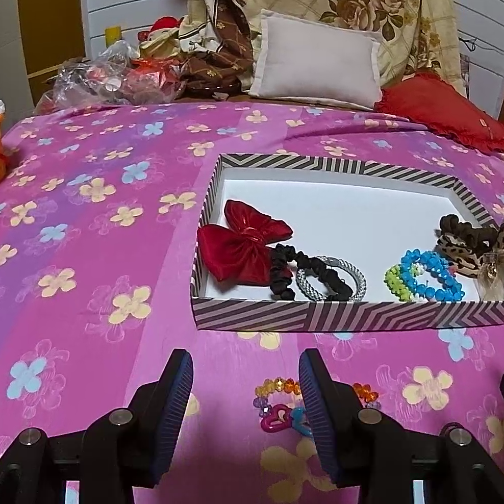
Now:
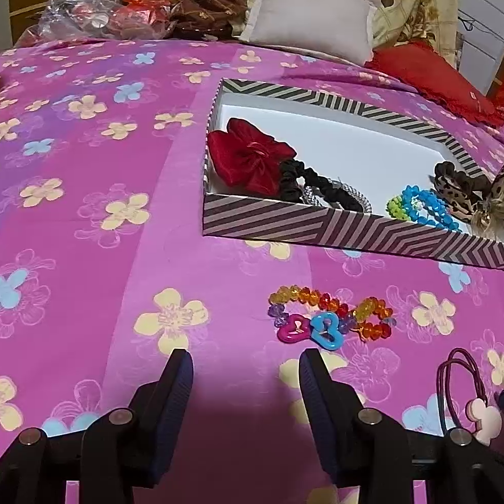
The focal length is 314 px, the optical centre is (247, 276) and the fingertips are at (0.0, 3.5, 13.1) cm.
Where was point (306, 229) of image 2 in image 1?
[293, 320]
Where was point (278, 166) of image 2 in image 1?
[270, 251]
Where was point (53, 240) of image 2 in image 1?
[67, 332]
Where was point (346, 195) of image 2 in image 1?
[336, 276]
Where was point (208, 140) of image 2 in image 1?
[198, 236]
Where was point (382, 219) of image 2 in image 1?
[368, 304]
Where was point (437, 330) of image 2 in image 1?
[429, 406]
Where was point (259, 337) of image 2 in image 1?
[244, 427]
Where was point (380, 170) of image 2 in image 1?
[381, 235]
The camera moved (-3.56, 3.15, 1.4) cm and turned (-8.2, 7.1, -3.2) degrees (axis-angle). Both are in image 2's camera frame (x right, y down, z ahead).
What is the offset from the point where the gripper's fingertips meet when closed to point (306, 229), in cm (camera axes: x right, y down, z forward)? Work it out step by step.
In image 1: (293, 320)
Lens distortion: small
With the camera's turn undone = (293, 320) rotated by (8.2, -7.1, 3.2) degrees = (252, 276)
Disparity in x = 252 - 306 = -54 px
Pixels from centre = 252 - 247 = 5 px
Depth = (focal length × move right - pixels from centre × move ahead) / disparity = (314 × (-3.56) - 5 × 1.4) / (-54) = (-1117.84 - 7) / (-54) = -1124.84 / (-54) = 20.8 cm
Right of the camera = (x - centre x) × depth / focal length = (306 - 247) × 20.8 / 314 = 3.9 cm
Down from the camera = (y - centre y) × depth / focal length = (229 - 276) × 20.8 / 314 = -3.1 cm
From the fingertips = (right, down, depth) - fingertips = (3.9, -3.1, 20.8) - (0.0, 3.5, 13.1) = (3.9, -6.6, 7.7) cm
Is that point where the fingertips would close? no
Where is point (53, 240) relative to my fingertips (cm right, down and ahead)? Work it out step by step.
In image 1: (67, 332)
Lens distortion: large, but it has little effect on this depth
With the camera's turn undone = (67, 332) rotated by (8.2, -7.1, 3.2) degrees = (12, 277)
Disparity in x = 12 - 53 = -41 px
Pixels from centre = 12 - 247 = -235 px
Depth = (focal length × move right - pixels from centre × move ahead) / disparity = (314 × (-3.56) - (-235) × 1.4) / (-41) = (-1117.84 - (-329)) / (-41) = -788.84 / (-41) = 19.2 cm
Right of the camera ≈ -13.7 cm
Down from the camera ≈ -2.6 cm
From the fingertips = (right, down, depth) - fingertips = (-13.7, -2.6, 19.2) - (0.0, 3.5, 13.1) = (-13.7, -6.1, 6.1) cm
Is that point where the fingertips would close? no
